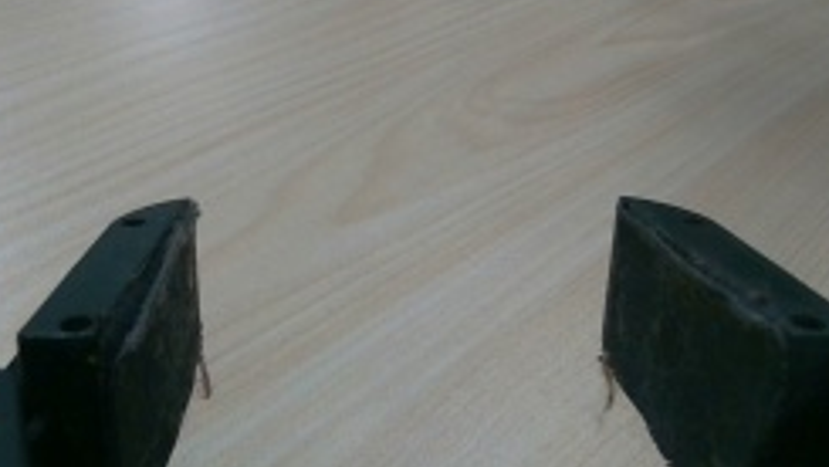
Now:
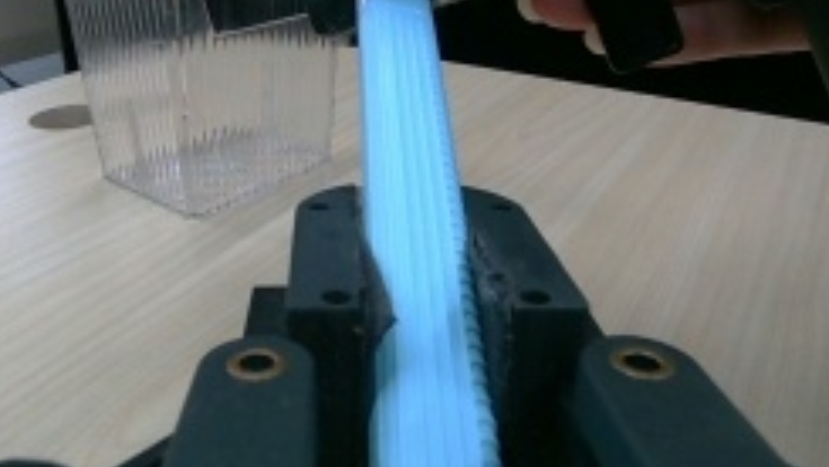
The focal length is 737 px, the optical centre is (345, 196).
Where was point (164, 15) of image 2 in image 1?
out of view
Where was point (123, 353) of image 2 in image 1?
[473, 43]
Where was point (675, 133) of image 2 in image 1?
out of view
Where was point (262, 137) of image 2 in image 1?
out of view
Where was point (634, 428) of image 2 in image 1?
on the gripper
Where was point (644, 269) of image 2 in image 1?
out of view
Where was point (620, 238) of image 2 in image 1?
out of view
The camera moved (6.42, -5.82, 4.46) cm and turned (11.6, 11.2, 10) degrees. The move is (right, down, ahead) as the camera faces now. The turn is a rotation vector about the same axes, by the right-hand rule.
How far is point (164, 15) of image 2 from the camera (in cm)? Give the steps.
Same point in image 1: out of view, so can't triangulate
Estimated depth ≈ 29.9 cm
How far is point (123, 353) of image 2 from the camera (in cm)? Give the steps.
Same point in image 1: (473, 43)
Lens distortion: small
With the camera's turn undone = (473, 43) rotated by (-11.6, -11.2, -10) degrees = (312, 188)
Disparity in x = 312 - 123 = 189 px
Pixels from centre = 312 - 345 = -33 px
Depth = (focal length × move right - pixels from centre × move ahead) / disparity = (737 × 6.42 - (-33) × 4.46) / 189 = (4731.54 - (-147.18)) / 189 = 4878.72 / 189 = 25.8 cm
